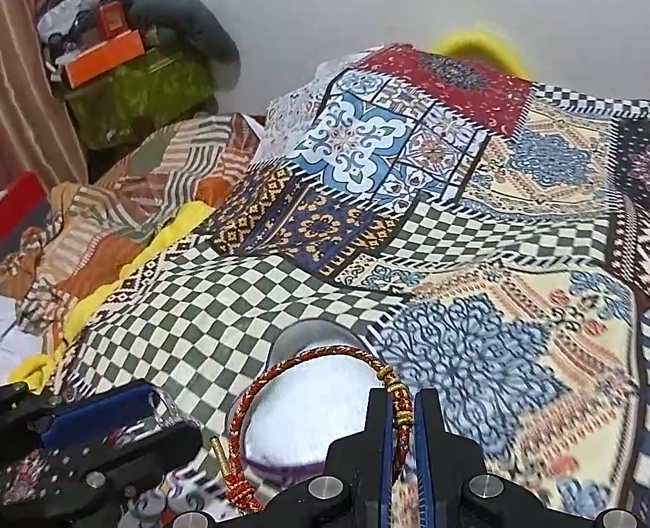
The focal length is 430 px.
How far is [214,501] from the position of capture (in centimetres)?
22.7

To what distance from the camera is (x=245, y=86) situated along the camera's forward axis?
1.611 metres

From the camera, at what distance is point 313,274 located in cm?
37.3

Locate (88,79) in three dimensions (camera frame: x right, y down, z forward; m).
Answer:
(-0.827, -0.631, 1.212)

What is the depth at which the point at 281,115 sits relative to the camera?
579 mm

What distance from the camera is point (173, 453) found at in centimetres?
14.4

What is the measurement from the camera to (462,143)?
1.647 ft

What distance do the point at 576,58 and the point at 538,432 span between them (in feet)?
4.058

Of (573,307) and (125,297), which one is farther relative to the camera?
(125,297)

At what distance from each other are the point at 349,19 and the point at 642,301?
1.314 metres

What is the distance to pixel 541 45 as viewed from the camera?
1.036 m

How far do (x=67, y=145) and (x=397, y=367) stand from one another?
5.806 ft

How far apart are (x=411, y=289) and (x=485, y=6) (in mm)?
1120

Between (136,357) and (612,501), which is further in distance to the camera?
(136,357)

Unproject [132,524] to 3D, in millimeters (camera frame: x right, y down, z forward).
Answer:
(-126, 153, 211)

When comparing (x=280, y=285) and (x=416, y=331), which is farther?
(x=280, y=285)

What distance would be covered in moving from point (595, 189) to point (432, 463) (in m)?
0.457

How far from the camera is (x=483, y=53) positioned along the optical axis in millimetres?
1132

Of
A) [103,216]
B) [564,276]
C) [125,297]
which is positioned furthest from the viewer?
[103,216]

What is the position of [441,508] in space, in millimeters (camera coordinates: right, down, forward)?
(20, 45, 68)

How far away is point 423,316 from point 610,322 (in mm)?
127

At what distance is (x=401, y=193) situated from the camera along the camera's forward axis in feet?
1.514

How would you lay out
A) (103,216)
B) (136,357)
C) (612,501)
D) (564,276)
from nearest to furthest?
(612,501)
(564,276)
(136,357)
(103,216)
